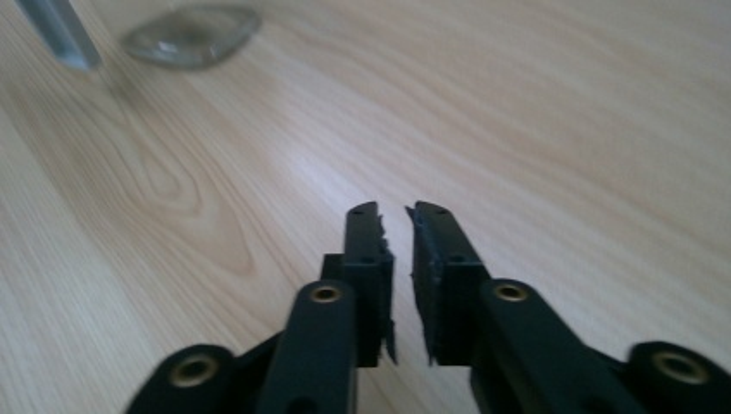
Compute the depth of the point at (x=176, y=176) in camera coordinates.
Estimated at 6.7 inches.
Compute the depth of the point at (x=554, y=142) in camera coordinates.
Estimated at 7.1 inches.
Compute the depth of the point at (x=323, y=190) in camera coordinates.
Estimated at 6.6 inches.
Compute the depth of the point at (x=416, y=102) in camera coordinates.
Estimated at 7.8 inches.
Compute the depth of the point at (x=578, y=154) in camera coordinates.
Estimated at 6.9 inches.
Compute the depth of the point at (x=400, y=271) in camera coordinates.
Estimated at 5.4 inches.
